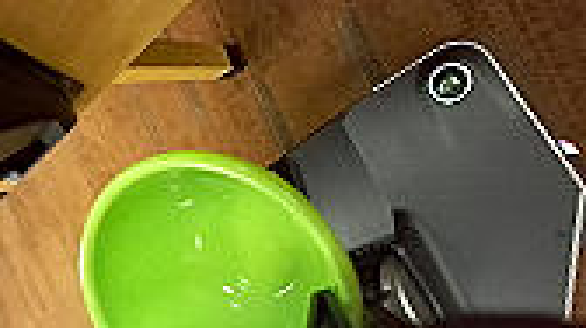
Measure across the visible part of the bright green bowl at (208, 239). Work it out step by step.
True span: about 11.4 cm
Opposite edges: (85, 239), (333, 239)
Span in pixels = 333 - 85 = 248 px
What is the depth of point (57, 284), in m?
1.753
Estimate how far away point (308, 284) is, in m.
0.153
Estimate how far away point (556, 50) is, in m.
0.593
